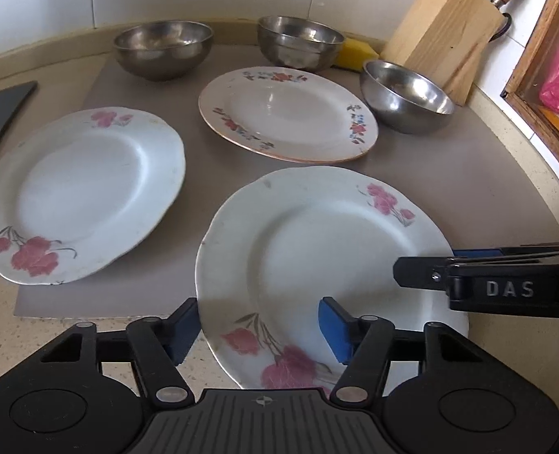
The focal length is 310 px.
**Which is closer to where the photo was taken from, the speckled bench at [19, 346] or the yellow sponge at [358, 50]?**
the speckled bench

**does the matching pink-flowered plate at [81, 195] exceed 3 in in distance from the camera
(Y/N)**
Y

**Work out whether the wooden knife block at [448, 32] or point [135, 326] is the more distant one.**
the wooden knife block at [448, 32]

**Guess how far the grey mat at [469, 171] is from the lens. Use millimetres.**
approx. 302 mm

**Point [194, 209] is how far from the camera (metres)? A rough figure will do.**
approx. 0.20 m

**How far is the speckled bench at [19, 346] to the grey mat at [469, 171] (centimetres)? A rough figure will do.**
approx. 44 cm

